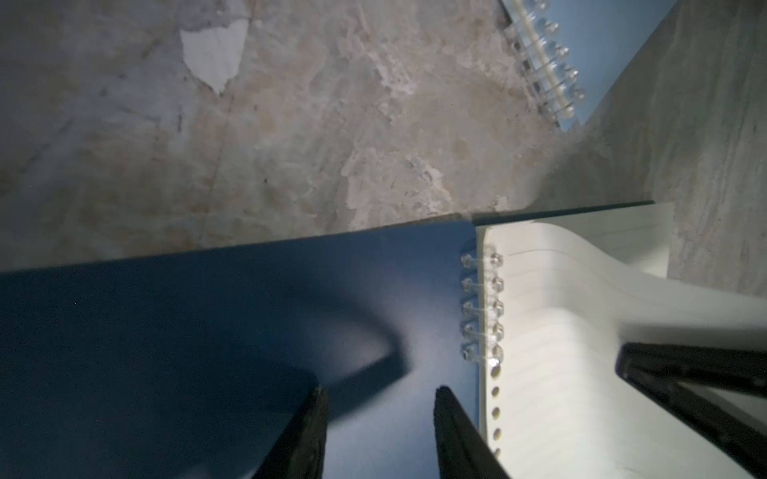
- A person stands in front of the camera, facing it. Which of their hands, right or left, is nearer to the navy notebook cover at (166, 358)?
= right
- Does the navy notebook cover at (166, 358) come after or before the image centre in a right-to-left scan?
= after
